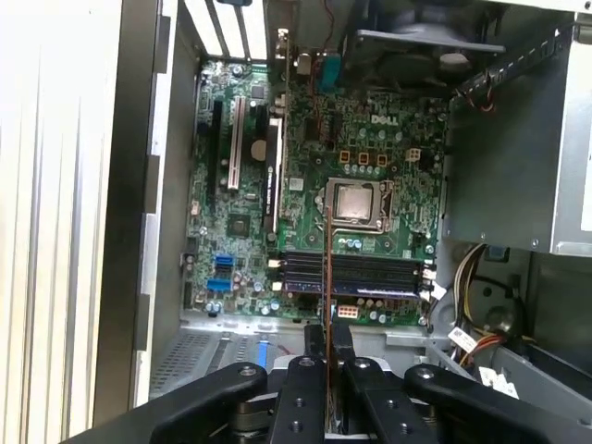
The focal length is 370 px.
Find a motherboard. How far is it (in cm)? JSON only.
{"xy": [358, 153], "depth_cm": 35.8}
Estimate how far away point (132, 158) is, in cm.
19.5
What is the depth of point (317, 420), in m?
0.082
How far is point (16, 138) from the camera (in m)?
0.353
